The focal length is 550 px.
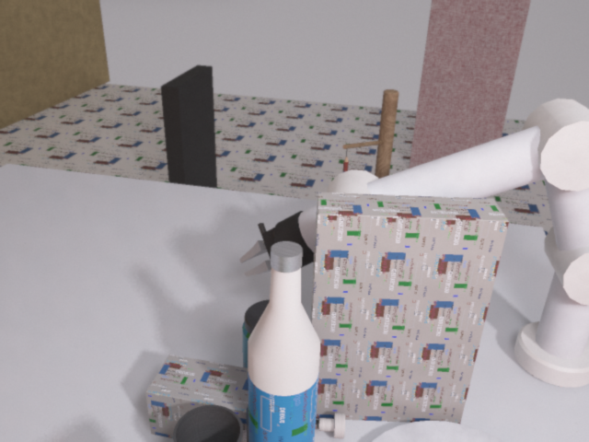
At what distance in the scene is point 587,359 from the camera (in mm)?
790

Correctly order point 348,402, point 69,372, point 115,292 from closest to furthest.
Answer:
point 348,402, point 69,372, point 115,292

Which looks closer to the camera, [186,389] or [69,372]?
[186,389]

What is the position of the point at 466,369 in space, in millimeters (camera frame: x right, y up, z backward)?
(212, -183, -678)

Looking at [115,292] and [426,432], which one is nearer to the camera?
[426,432]

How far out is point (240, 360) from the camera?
81.8cm

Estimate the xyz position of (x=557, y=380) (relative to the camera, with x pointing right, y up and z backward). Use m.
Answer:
(0.374, -0.227, -0.782)

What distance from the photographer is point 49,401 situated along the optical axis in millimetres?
738

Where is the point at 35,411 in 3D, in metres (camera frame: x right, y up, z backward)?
(-0.341, -0.250, -0.722)

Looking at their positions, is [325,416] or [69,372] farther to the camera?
[69,372]

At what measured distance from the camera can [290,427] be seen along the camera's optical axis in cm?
58.2

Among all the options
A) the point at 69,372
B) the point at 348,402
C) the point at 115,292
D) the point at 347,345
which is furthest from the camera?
the point at 115,292

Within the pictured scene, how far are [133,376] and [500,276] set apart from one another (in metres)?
0.678

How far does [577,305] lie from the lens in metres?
0.747

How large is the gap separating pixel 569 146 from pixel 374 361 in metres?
0.341

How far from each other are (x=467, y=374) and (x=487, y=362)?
16.8 cm

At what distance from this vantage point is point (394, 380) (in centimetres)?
68.9

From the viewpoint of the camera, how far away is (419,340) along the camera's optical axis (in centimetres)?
65.8

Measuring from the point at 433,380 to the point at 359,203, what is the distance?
0.255 metres

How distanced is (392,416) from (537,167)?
36.5cm

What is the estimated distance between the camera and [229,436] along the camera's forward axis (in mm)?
622

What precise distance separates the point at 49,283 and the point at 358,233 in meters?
0.644

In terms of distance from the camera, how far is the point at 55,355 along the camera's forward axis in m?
0.815
